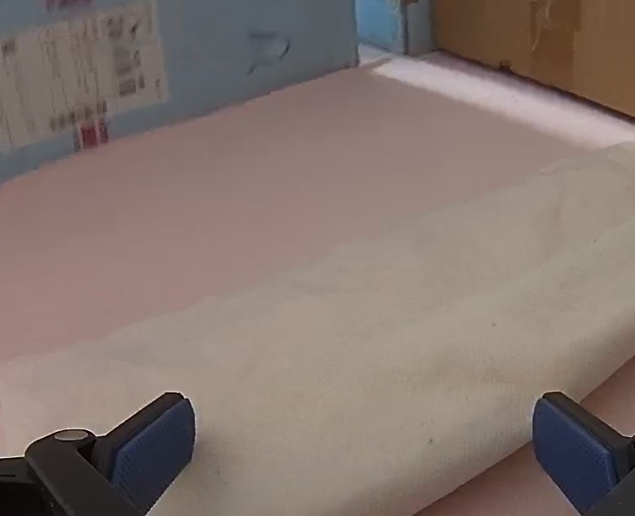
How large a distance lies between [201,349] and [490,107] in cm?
28.6

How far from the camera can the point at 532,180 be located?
284 mm

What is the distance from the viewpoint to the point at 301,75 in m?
0.49

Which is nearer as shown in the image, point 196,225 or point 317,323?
point 317,323

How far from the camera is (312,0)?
0.46 m

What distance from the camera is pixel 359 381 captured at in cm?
17.2

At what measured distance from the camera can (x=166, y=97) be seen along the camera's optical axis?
434mm

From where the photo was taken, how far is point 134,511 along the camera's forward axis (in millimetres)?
77

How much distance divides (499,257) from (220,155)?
7.92 inches

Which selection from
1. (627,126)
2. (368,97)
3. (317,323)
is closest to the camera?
(317,323)

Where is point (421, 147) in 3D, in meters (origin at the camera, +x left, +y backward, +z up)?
(-0.060, -0.360, 0.065)

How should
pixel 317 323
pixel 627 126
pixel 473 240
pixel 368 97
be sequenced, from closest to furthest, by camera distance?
pixel 317 323 → pixel 473 240 → pixel 627 126 → pixel 368 97

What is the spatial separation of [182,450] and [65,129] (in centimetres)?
32.9

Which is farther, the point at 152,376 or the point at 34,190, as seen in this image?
the point at 34,190

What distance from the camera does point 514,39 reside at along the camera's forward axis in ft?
1.45

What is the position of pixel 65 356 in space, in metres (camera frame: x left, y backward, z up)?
(0.091, -0.212, -0.035)

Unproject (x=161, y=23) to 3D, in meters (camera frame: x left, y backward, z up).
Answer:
(0.111, -0.409, 0.163)

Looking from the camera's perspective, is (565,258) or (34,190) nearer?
(565,258)

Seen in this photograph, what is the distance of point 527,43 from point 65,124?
1.108ft

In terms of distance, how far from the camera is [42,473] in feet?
0.28

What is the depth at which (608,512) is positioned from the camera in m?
0.07

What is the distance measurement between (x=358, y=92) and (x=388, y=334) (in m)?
0.30

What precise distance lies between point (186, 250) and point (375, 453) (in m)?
0.16
